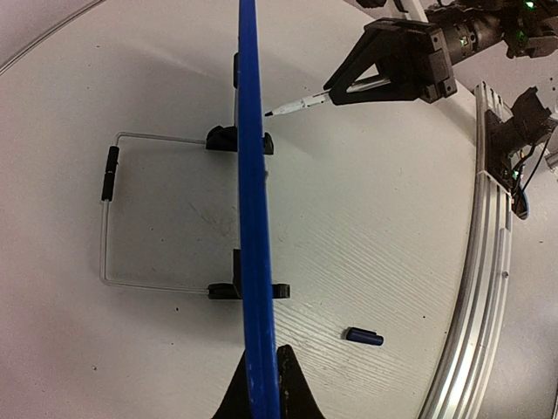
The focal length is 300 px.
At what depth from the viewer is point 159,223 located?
26.9 cm

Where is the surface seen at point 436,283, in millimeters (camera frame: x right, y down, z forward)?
(208, 100, 326)

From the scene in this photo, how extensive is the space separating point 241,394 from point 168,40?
432mm

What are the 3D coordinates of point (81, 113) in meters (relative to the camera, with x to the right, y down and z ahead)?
(-0.223, -0.107, 0.288)

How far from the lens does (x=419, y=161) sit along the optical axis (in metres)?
0.397

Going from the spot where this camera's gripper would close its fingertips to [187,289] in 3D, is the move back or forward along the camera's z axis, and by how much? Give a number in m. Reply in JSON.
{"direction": "forward", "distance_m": 0.159}

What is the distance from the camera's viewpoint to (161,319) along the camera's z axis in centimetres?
23.7

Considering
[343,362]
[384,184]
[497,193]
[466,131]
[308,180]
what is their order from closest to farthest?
[343,362]
[308,180]
[384,184]
[497,193]
[466,131]

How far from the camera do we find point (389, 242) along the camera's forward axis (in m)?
0.329

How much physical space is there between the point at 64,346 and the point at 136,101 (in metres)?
0.273

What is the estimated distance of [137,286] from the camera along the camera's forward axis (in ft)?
0.792

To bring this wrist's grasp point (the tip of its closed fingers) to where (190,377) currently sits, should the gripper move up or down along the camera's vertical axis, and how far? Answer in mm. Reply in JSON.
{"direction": "down", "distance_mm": 100}

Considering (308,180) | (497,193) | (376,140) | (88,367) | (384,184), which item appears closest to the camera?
(88,367)

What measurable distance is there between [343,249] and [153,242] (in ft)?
0.636

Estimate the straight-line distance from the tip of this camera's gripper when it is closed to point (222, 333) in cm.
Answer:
17.1

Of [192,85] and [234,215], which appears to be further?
[192,85]

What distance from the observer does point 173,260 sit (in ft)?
0.853

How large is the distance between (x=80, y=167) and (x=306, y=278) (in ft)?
0.857

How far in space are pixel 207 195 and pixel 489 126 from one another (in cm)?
56.3

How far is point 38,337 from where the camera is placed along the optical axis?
195mm

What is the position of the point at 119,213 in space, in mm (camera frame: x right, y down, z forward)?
(-147, 9, 261)

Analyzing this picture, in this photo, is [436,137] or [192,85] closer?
[192,85]

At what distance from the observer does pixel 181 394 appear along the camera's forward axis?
8.49 inches

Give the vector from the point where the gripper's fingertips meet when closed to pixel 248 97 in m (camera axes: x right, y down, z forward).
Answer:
(-0.006, -0.077, -0.027)

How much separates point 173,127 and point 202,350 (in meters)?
0.233

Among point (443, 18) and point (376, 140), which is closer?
point (443, 18)

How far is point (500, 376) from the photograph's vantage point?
0.949ft
